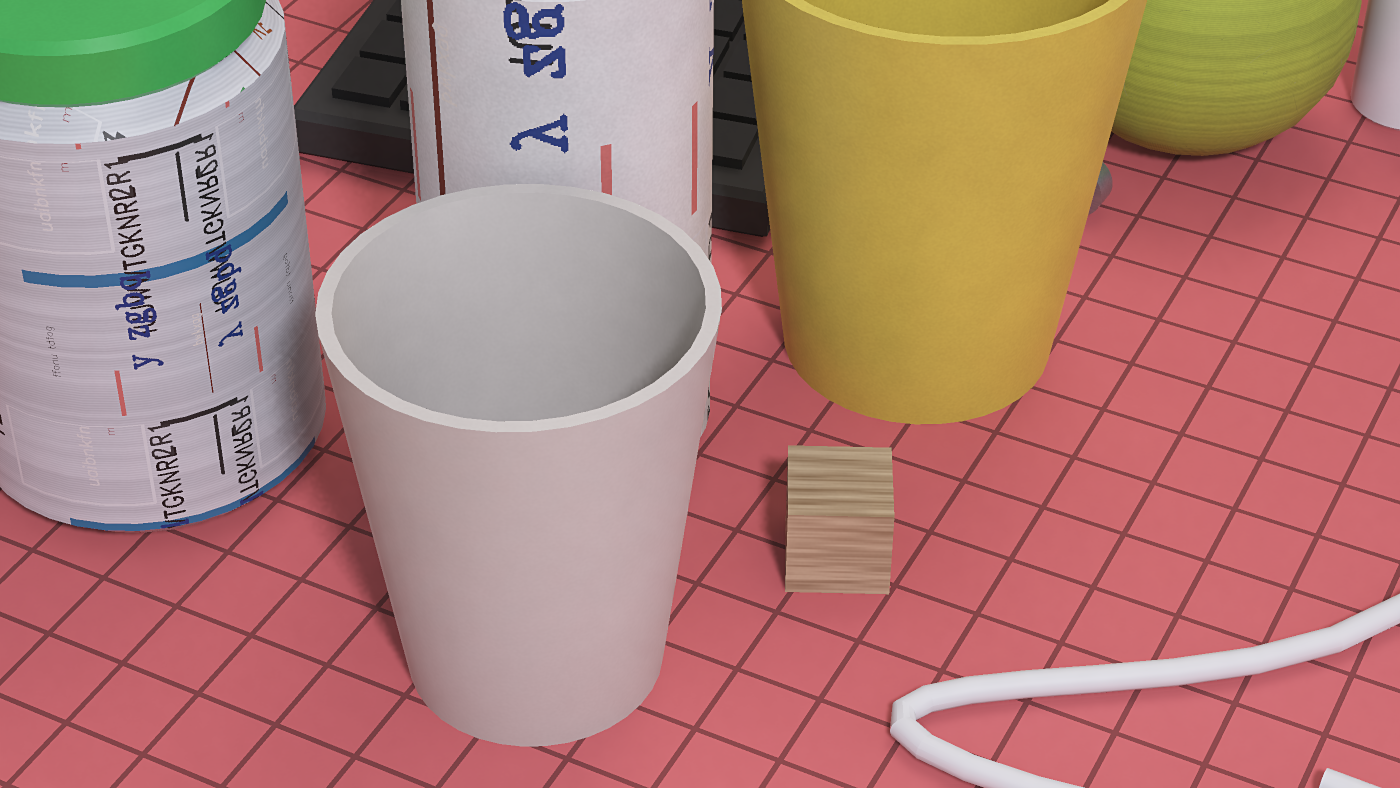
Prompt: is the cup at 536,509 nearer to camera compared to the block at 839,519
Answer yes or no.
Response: Yes

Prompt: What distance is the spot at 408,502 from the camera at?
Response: 501 millimeters

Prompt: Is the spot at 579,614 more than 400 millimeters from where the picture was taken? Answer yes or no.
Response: Yes

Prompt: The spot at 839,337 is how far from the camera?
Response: 613 millimeters

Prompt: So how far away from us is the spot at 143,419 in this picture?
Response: 567 millimeters

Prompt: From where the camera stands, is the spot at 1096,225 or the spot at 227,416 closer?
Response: The spot at 227,416

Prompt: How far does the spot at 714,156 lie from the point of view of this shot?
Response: 678 millimeters

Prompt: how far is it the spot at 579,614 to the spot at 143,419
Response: 112 millimeters

